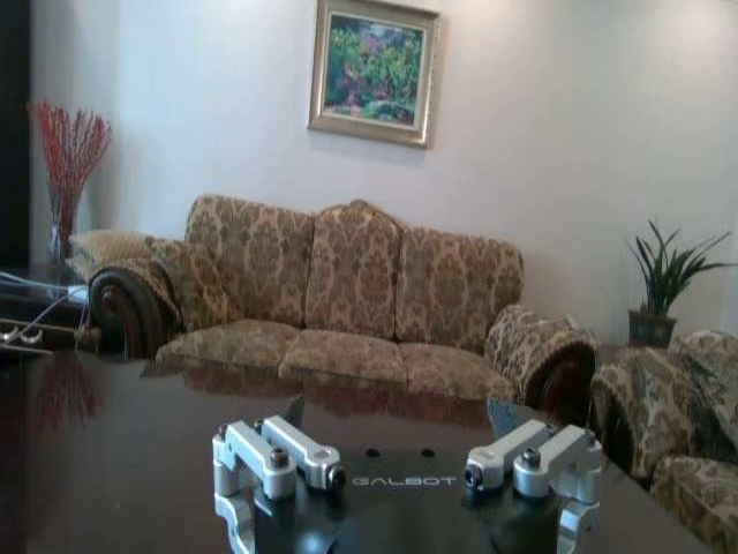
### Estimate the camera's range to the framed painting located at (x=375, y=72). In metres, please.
~2.48 meters.

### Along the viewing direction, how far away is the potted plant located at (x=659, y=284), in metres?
~2.37 meters.

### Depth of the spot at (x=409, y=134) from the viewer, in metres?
~2.53 meters.

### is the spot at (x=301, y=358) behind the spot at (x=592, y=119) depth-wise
No.

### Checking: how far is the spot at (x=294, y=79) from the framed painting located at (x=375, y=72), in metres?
~0.54 meters.

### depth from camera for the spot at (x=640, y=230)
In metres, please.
~2.60 meters.

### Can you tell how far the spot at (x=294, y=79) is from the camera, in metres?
~2.50 meters.

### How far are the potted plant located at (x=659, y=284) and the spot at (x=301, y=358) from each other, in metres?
~2.27 meters.

